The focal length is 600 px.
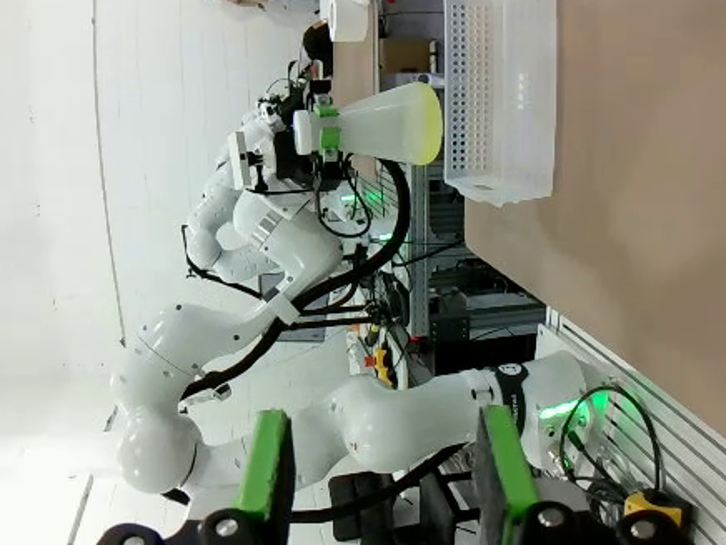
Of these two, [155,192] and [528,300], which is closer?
[528,300]

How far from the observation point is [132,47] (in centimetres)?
404.0

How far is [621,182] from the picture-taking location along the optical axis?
0.574 m

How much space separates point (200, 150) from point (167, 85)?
563 millimetres

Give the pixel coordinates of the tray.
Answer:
[502, 89]

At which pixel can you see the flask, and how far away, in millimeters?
(385, 127), 707 millimeters

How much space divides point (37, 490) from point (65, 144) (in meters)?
2.491

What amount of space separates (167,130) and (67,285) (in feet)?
4.716

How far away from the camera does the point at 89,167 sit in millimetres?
4163

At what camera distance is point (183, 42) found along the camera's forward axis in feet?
13.630

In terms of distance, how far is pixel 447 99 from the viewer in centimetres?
84.5

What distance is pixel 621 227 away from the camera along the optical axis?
1.910ft

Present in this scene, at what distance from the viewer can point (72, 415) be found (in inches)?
151.34

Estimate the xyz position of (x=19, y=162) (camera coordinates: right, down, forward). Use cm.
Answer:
(-258.9, -83.4, 398.4)

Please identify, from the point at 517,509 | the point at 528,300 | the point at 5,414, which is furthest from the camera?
the point at 5,414

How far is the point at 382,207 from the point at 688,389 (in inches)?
70.12

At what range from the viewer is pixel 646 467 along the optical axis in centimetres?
73.8

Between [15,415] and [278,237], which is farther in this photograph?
[15,415]

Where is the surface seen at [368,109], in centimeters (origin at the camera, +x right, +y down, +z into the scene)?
(0.7, -19.7, 71.0)
